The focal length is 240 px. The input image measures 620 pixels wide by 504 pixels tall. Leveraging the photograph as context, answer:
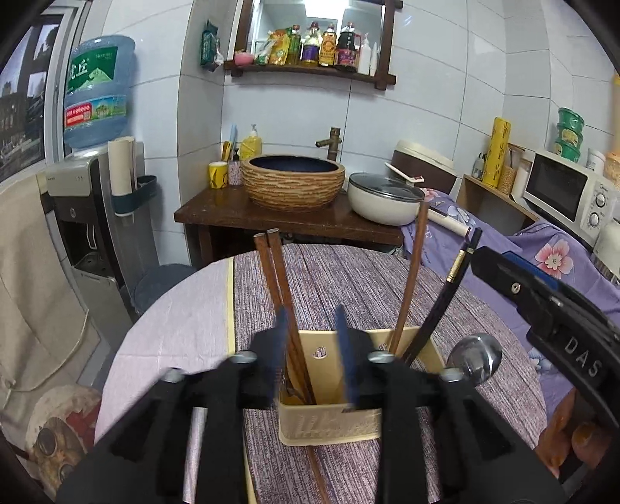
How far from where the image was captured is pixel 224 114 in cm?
95.1

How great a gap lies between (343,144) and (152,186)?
2.718 ft

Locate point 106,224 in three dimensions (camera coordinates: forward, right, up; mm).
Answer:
(539, -632, 80)

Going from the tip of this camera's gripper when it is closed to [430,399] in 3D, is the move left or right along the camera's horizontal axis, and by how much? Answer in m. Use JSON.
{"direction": "right", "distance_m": 0.038}

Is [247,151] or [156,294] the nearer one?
[156,294]

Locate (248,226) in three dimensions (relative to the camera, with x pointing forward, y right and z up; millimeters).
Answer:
(739, -196, 75)

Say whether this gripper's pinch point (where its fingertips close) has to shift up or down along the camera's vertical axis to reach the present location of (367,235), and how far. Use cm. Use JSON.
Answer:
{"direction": "up", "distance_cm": 8.1}

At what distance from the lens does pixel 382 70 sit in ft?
2.628

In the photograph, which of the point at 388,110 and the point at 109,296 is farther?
the point at 388,110

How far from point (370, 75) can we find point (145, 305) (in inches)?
49.39

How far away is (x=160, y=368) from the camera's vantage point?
0.268 m

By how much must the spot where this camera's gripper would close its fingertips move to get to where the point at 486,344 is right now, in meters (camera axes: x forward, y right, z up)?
(0.011, 0.142, -0.041)

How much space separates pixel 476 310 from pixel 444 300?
37.6 centimetres

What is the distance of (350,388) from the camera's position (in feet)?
0.221

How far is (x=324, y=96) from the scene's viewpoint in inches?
35.97

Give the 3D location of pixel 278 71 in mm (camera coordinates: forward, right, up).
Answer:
(835, -138, 793)

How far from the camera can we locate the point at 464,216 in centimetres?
69.8

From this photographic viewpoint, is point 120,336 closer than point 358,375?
No

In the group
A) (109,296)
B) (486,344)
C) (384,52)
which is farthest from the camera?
(384,52)

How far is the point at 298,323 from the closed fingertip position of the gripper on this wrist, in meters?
0.272

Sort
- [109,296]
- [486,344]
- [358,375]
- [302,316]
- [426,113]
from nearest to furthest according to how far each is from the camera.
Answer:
[358,375], [486,344], [302,316], [109,296], [426,113]

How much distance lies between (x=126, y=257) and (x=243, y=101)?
836 mm

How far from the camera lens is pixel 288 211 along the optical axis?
0.785 meters

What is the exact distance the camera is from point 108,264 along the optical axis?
59.0cm

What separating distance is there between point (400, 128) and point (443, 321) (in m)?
0.929

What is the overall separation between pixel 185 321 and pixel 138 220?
23.85 inches

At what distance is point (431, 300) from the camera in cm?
46.7
